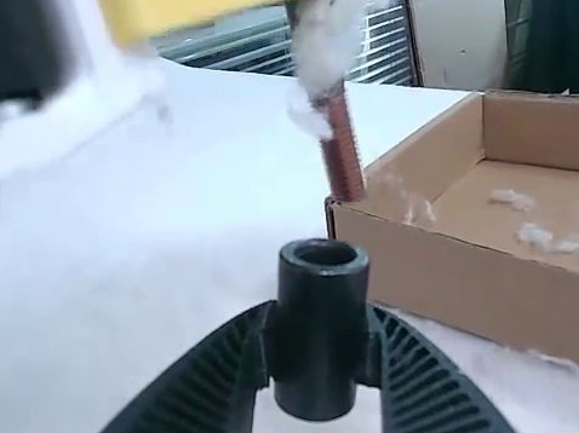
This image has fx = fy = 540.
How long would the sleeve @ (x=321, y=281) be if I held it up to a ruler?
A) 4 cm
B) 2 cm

A

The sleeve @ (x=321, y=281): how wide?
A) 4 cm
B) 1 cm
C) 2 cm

C

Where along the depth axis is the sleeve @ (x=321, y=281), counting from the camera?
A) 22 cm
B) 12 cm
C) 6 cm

B

